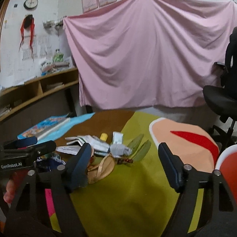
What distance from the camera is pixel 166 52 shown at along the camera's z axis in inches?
28.74

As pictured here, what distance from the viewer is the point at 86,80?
3.314ft

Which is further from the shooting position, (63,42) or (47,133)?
(63,42)

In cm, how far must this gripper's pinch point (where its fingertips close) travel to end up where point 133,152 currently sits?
7.2

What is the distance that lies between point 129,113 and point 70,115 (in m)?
1.228

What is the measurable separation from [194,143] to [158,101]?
32.66 inches

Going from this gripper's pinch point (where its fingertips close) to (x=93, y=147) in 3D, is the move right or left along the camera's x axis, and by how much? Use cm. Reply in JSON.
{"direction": "left", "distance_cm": 4.9}

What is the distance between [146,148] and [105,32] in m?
1.036

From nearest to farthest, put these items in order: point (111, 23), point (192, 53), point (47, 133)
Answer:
point (47, 133)
point (192, 53)
point (111, 23)

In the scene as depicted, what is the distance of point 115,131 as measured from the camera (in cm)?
26.4

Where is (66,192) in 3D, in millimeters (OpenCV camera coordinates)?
(-32, 44, 51)

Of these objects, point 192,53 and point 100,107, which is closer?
point 192,53

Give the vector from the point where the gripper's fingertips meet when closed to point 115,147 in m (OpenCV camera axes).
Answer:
(-0.012, 0.015, 0.057)

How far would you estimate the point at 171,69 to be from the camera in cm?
78.2

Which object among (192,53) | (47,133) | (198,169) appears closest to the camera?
(198,169)

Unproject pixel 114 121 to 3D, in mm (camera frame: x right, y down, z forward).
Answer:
(-12, 7, 310)

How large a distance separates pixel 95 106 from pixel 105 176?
103.1 cm

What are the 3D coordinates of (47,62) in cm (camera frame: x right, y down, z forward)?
(-73.8, -56.8, 88.5)

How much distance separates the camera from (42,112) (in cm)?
101.6

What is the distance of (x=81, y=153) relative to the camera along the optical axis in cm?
9.4

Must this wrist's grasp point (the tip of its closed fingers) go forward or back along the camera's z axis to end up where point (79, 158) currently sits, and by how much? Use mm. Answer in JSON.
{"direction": "back", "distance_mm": 43}

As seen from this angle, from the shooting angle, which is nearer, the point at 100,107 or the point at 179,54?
the point at 179,54

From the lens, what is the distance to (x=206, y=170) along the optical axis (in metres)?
0.127

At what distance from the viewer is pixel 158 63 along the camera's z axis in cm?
80.1

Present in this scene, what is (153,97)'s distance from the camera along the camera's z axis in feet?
3.180

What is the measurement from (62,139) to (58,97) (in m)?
1.163

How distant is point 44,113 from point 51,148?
114.1cm
